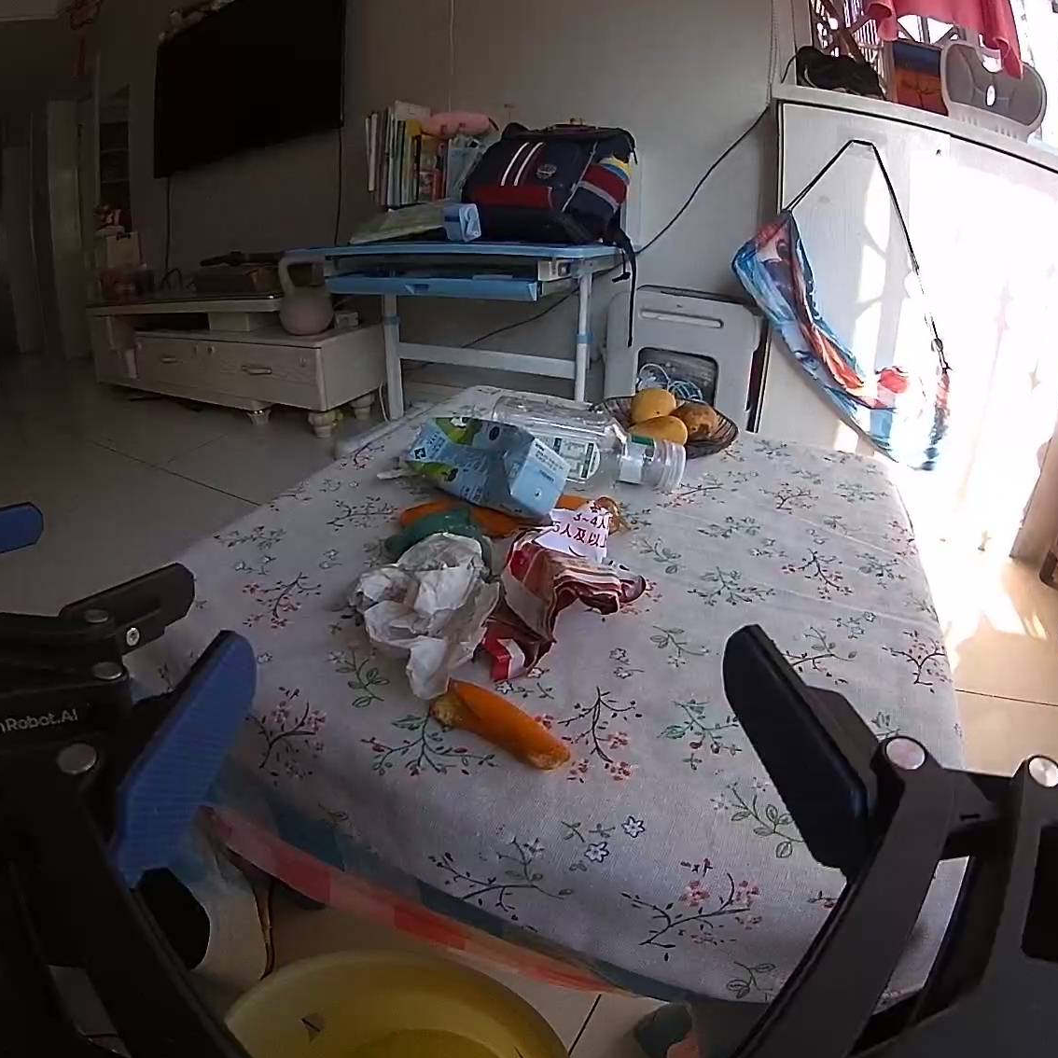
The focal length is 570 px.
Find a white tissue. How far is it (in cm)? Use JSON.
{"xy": [424, 606], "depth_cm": 27.0}
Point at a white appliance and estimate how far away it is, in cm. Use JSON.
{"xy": [693, 345], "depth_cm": 122.5}
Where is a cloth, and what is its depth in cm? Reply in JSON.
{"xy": [652, 863], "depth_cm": 16.8}
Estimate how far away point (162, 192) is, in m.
2.164
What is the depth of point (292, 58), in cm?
154.4
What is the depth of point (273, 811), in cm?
30.0
